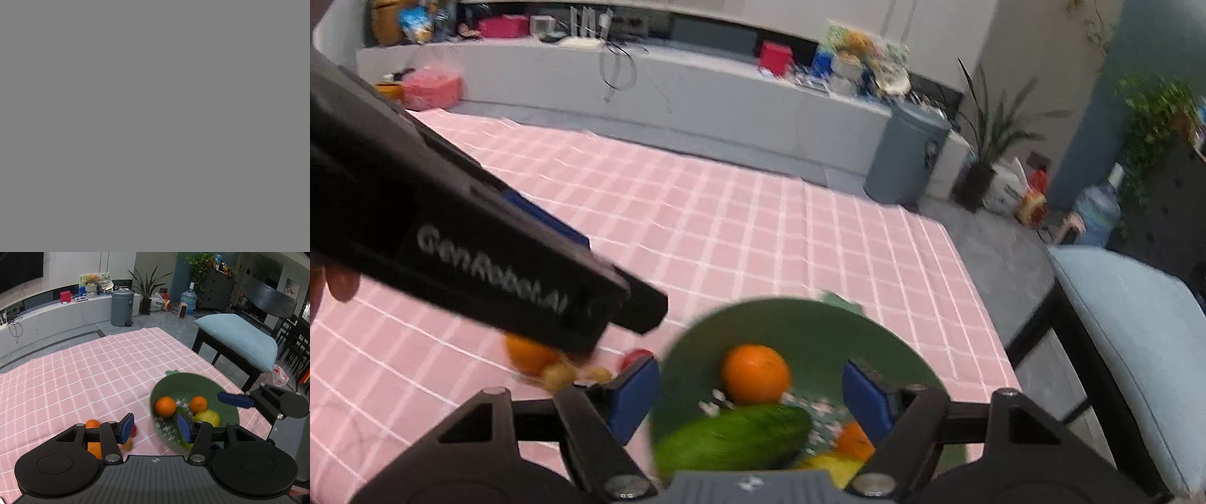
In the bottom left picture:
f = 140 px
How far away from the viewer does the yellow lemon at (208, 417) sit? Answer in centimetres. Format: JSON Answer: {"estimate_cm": 26.1}
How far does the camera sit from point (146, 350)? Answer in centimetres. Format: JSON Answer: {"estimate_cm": 51.5}
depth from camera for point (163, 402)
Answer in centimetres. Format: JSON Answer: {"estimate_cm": 28.7}
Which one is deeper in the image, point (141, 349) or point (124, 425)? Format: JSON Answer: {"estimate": "point (141, 349)"}
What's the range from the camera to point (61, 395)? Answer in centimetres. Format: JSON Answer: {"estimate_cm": 31.3}
